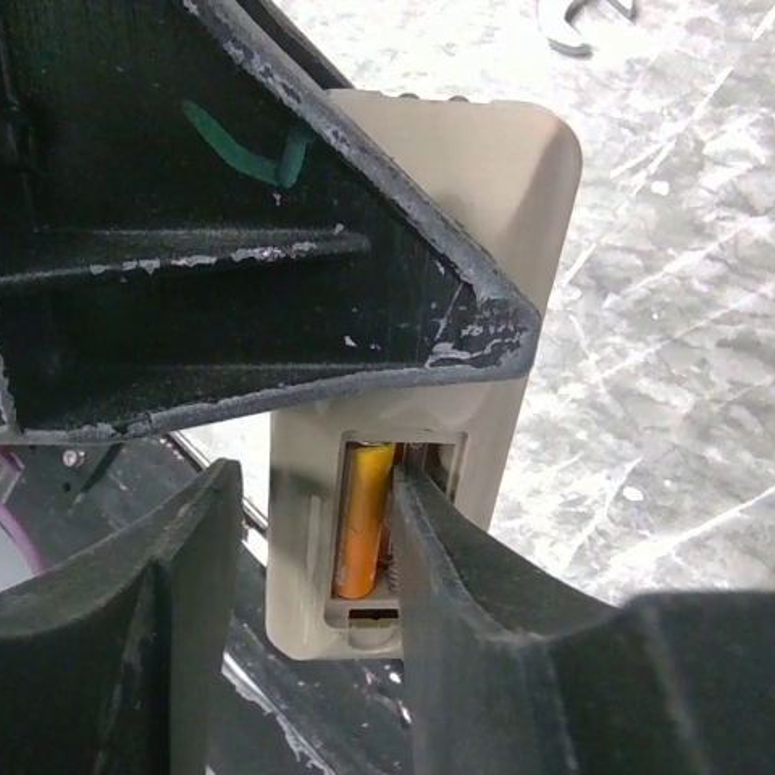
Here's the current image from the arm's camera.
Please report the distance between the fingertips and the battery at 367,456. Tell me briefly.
Close to 0.021 m.
